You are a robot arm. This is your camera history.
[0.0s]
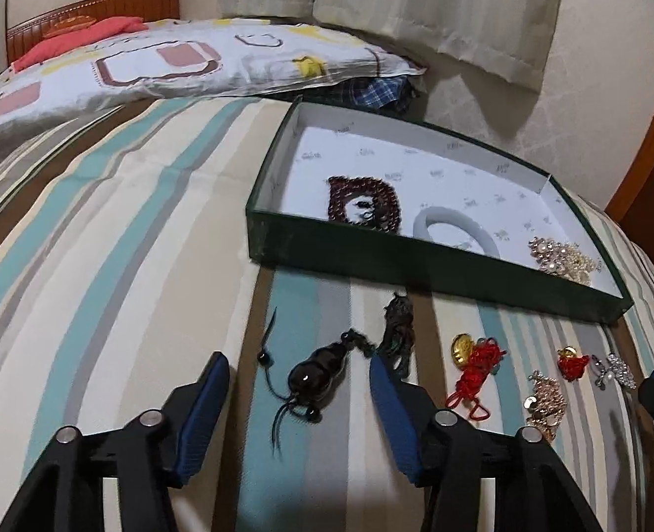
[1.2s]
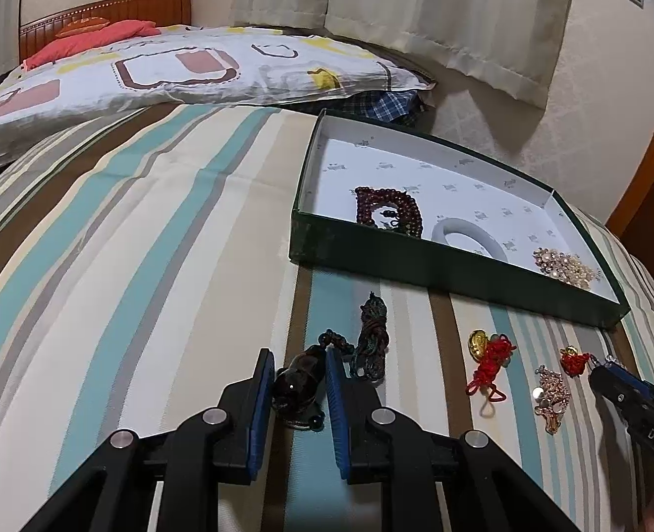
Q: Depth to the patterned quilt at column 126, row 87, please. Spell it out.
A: Thirty-eight centimetres
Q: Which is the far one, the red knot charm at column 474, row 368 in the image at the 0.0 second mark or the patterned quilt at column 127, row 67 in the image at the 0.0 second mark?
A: The patterned quilt
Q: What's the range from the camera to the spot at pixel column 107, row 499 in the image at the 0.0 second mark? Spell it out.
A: Seven centimetres
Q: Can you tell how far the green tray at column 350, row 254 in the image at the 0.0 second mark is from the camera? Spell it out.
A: Fifteen centimetres
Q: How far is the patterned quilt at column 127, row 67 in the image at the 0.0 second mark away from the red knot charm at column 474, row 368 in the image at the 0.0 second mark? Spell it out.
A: Sixty-seven centimetres
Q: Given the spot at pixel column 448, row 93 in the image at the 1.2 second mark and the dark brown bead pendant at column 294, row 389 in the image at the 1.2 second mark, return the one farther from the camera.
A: The spot at pixel column 448, row 93 in the image at the 1.2 second mark
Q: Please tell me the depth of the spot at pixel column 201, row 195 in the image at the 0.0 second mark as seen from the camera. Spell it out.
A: Nineteen centimetres
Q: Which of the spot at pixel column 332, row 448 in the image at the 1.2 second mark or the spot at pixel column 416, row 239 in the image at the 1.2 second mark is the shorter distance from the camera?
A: The spot at pixel column 332, row 448 in the image at the 1.2 second mark
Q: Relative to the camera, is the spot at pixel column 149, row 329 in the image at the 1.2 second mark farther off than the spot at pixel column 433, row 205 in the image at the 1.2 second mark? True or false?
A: False
